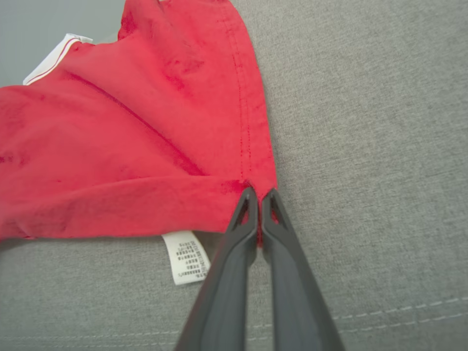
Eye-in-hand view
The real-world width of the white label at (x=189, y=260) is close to 2.1 centimetres.
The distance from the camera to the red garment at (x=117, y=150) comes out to 18.4 centimetres.
